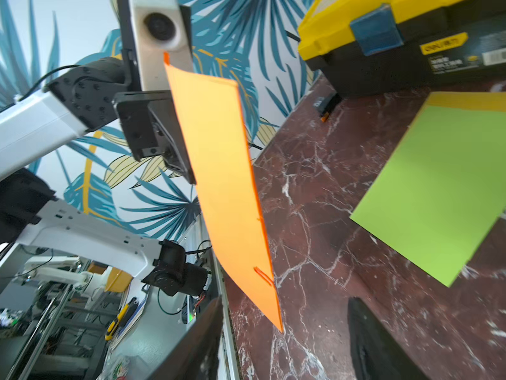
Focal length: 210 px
**Question:** Give me the depth of the lime green document.
**Answer:** 264 mm.

**Question:** The lime green document, left or right of the fingertips, and how much?
**Answer:** Right: 211 mm.

